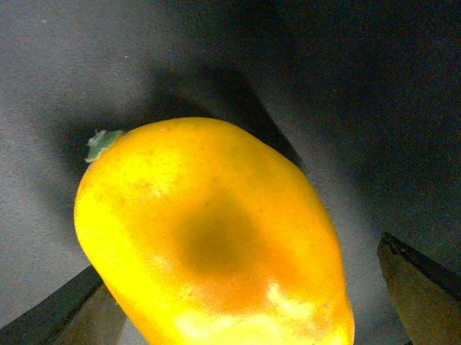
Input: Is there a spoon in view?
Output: No, there is no spoon in view.
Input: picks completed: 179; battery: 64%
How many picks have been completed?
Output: 179 picks
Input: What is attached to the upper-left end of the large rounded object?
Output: A small pale green bit, like a stem, is on its upper-left end.
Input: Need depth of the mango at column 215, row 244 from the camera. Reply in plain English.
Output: It's 6.7 cm away.
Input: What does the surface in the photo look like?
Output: It is a dark grey surface, with deeper shadow towards the upper right.
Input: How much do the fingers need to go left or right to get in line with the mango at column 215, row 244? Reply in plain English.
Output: 1.1 cm left, roughly.
